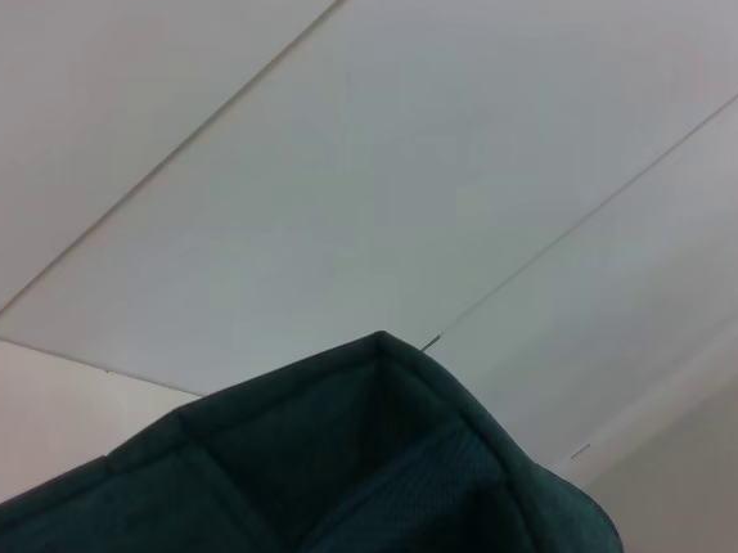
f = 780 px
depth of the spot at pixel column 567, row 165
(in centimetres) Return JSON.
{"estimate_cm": 59.7}

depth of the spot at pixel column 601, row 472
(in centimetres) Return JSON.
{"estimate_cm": 163.0}

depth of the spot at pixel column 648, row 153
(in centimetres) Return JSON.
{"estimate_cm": 65.1}

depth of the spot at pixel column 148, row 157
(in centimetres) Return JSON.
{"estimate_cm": 38.6}

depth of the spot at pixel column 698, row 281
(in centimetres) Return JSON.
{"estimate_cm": 96.8}

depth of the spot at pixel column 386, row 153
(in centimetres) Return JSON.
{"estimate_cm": 47.6}

